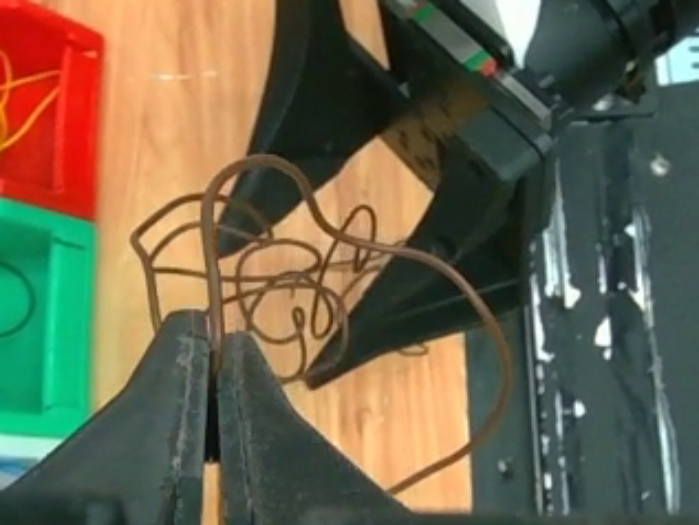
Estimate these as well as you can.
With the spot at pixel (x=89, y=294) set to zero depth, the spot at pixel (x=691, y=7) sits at -20.6 cm.
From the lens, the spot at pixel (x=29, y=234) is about 50.7 cm away.
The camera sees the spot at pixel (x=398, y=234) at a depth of 56.4 cm.
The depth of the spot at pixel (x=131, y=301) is 54.9 cm.
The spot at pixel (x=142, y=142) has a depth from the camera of 57.4 cm.
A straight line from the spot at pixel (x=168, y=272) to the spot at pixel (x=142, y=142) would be 8.6 cm long.
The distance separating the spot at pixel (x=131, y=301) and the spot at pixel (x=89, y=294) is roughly 3.5 cm.
